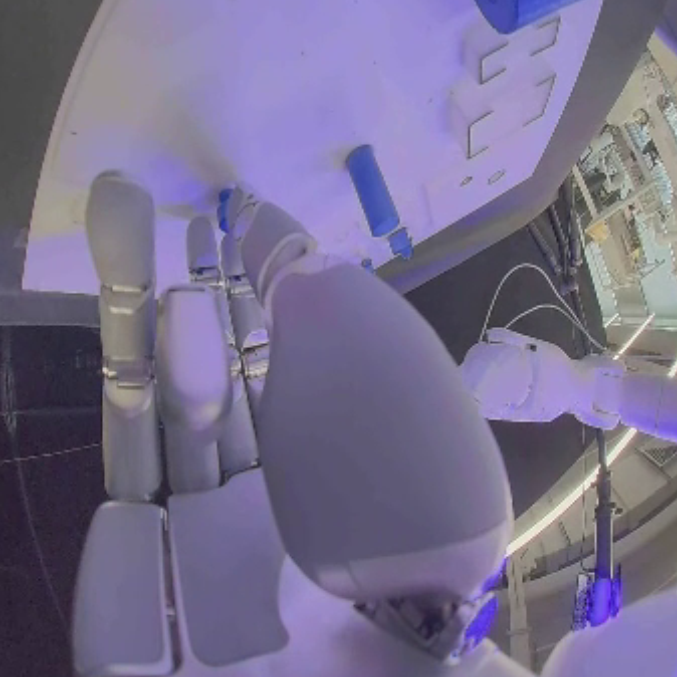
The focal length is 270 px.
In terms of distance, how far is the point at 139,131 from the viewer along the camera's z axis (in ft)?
0.244

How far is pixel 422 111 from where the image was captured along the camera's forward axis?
0.438 feet

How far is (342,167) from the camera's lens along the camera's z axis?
0.511 ft

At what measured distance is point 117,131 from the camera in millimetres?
68

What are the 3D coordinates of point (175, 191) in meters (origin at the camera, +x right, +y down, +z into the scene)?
(-0.082, -0.058, 0.112)

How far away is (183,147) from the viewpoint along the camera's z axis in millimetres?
93

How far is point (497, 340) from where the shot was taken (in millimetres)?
393

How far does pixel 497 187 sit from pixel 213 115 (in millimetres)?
326

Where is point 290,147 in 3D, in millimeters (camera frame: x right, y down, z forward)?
(-24, -78, 123)

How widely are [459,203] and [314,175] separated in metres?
0.207

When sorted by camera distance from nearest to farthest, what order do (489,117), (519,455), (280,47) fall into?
(280,47), (489,117), (519,455)

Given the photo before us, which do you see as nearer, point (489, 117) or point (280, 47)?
point (280, 47)

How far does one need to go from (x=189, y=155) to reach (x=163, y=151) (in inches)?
0.49

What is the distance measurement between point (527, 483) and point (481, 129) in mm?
1253

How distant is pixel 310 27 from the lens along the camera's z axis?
0.071 m

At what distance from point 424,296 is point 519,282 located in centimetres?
28.1

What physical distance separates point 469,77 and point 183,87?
0.479 ft

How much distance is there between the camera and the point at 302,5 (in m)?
0.063

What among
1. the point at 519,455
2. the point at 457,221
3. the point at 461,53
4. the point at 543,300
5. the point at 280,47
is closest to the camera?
the point at 280,47

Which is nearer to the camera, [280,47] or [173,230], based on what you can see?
[280,47]

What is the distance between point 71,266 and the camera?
0.114 metres

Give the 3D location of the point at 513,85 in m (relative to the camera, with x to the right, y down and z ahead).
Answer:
(0.106, -0.112, 0.111)

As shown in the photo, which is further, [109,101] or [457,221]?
[457,221]
